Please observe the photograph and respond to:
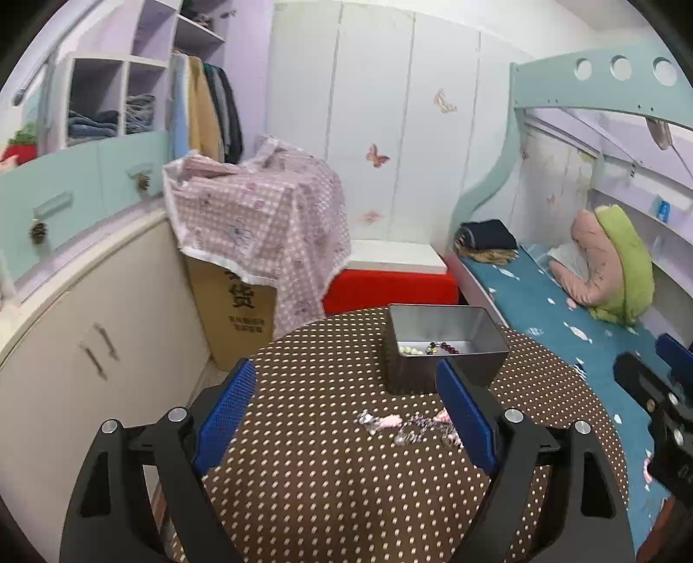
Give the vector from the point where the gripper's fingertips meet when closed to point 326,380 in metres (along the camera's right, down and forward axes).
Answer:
(-0.026, 0.075, 0.185)

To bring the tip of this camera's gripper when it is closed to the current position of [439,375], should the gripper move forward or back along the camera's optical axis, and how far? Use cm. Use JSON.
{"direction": "back", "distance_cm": 2.1}

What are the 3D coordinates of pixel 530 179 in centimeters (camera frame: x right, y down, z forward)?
(118.2, -72.0, 133.4)

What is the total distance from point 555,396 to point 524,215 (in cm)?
161.9

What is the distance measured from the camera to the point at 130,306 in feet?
1.921

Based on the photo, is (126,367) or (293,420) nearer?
(293,420)

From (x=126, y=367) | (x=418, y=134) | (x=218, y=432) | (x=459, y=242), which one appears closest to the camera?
(x=218, y=432)

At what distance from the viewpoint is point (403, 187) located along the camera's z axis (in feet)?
4.697

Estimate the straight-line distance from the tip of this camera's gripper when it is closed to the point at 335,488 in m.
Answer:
0.164

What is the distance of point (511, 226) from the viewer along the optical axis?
4.979 ft

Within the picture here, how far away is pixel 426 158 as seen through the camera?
1.335 metres

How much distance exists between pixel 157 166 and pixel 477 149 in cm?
159.4

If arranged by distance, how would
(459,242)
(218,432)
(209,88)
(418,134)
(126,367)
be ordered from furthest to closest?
1. (459,242)
2. (418,134)
3. (209,88)
4. (126,367)
5. (218,432)

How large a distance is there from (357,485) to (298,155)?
1301 millimetres

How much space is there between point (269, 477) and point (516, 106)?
1835 mm

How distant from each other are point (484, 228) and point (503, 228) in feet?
0.417

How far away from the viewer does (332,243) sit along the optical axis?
127.2 centimetres

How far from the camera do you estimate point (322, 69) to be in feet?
3.482

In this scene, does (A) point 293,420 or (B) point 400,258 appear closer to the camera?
(A) point 293,420

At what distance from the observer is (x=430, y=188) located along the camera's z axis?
1.428m

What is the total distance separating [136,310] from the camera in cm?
61.4

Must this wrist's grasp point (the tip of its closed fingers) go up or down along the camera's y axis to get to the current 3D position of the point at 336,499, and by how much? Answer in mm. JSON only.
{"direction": "down", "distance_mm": 155}

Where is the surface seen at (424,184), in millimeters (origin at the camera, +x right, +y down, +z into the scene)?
(436, -610, 1419)

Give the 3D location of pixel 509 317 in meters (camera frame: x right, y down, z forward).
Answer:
(0.651, 0.108, 0.946)

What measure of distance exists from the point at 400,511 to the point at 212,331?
105.4 centimetres

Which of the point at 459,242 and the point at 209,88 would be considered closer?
the point at 209,88

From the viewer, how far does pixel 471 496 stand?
184mm
